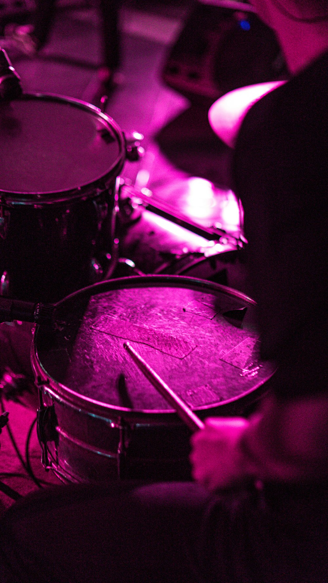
How far does the drumstick @ (165, 391) sit from the drum shell @ (117, 428)? Answer in centimetres. Round it.
distance from the drum shell @ (117, 428) to the drumstick @ (165, 391) is roughly 8 cm
Distance of pixel (283, 129) from the lens? Answer in centimetres. Round it.
The estimated depth of pixel (283, 129) from the camera is 86 cm.
How far does pixel (283, 129) sit from pixel (145, 285)? Answer in centimetres. Round it.
Pixel (145, 285) and pixel (283, 129) are 41 cm apart.
What's the distance from my viewpoint to the drum shell @ (117, 428)? Answer in centimetres. Round it.
The drum shell @ (117, 428) lies at roughly 97 cm from the camera.
Quick one: depth of the drumstick? Answer in centimetres. Round it.
The drumstick has a depth from the camera of 96 cm.
depth of pixel (277, 297)
Answer in centimetres. Round it.
Pixel (277, 297) appears at a camera distance of 86 cm.
